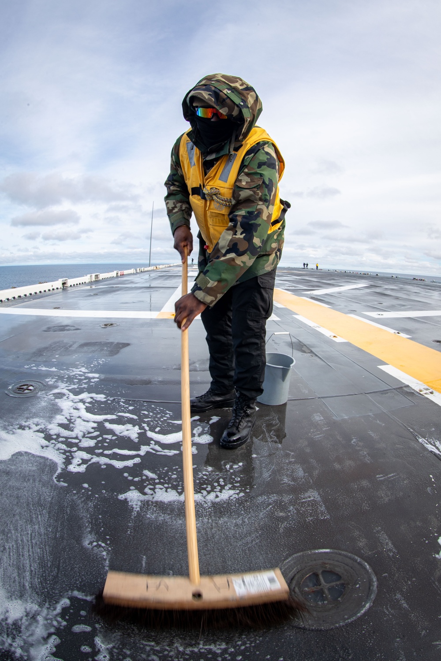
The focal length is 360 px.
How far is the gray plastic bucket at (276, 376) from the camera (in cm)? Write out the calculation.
Endpoints: (281, 353), (271, 405)
True span ≈ 38.6 cm
Span in pixels = √((281 - 271)² + (405 - 353)²) = 53 px
Depth = focal length · true span / span in pixels = 360 · 38.6 / 53 = 262.2 cm
